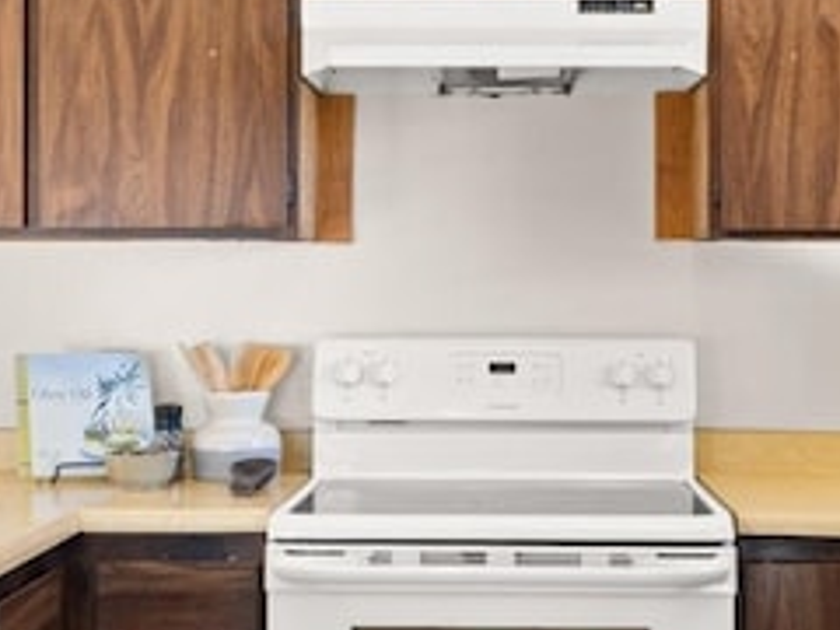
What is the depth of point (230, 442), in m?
2.99
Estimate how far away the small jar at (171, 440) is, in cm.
295.5
